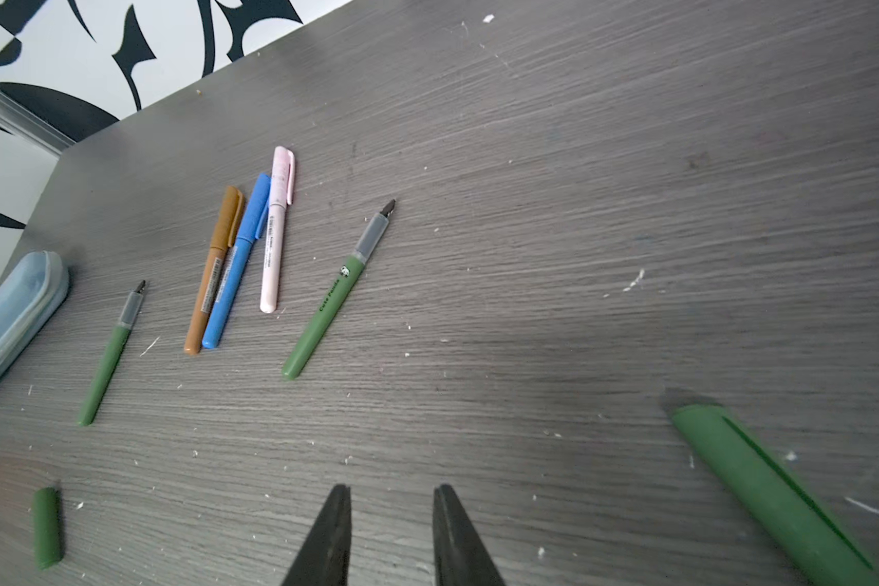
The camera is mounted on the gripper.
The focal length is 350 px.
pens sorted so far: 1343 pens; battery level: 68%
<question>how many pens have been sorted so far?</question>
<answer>1343 pens have been sorted so far.</answer>
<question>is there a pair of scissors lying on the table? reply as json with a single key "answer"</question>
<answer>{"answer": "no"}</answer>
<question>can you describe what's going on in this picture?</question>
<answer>several pens are lying on a scuffed grey wood-grain surface, with three capped ones in brown, blue and pink grouped together and two uncapped green ones nearby. there are loose green pieces at the lower left and lower right, and a pale blue object at the left edge. two dark gripper tips poke in from the bottom, and a black and white patterned surface shows at the top left.</answer>
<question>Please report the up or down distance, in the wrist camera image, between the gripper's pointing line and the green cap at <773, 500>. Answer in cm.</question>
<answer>Down by 1 cm.</answer>
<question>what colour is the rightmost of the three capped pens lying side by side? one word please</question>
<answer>pink</answer>
